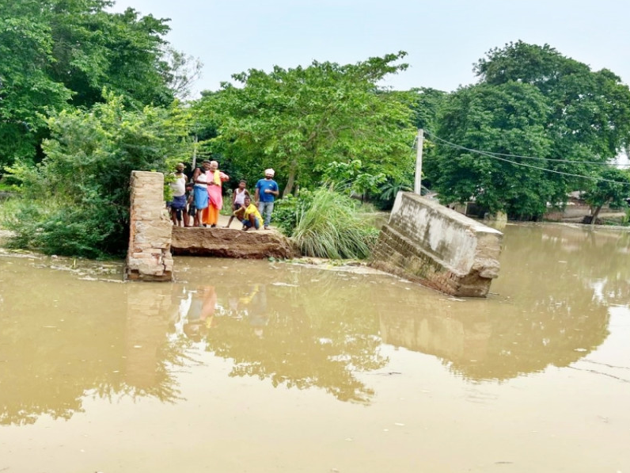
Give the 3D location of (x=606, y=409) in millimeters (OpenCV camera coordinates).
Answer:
(2153, 1273, 4883)

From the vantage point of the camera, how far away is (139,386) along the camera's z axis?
4773mm

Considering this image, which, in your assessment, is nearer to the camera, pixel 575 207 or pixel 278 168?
pixel 278 168

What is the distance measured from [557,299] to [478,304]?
1.98 meters

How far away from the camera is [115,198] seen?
36.5ft

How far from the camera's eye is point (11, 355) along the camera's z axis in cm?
528

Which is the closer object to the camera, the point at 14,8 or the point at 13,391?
the point at 13,391

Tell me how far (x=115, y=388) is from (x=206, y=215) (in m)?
8.81

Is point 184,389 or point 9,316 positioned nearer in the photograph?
point 184,389

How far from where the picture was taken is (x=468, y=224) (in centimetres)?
955

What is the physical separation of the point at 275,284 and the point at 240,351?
4032 millimetres

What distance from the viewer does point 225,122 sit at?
2058 centimetres

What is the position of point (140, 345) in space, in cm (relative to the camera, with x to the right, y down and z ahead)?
(-153, 95, 586)

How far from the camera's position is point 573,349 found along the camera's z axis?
6848mm

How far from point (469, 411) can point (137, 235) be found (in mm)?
5914

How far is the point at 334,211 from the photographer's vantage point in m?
13.7

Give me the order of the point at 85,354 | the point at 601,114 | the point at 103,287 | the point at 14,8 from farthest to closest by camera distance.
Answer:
1. the point at 601,114
2. the point at 14,8
3. the point at 103,287
4. the point at 85,354

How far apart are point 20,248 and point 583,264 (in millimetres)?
12837

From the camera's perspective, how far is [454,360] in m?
6.10

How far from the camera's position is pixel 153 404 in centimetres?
442

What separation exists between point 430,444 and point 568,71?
4175 centimetres

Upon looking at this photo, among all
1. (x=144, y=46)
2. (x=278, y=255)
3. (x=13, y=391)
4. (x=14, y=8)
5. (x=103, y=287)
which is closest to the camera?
(x=13, y=391)

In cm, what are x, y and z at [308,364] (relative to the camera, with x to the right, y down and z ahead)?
(-6, 109, 567)
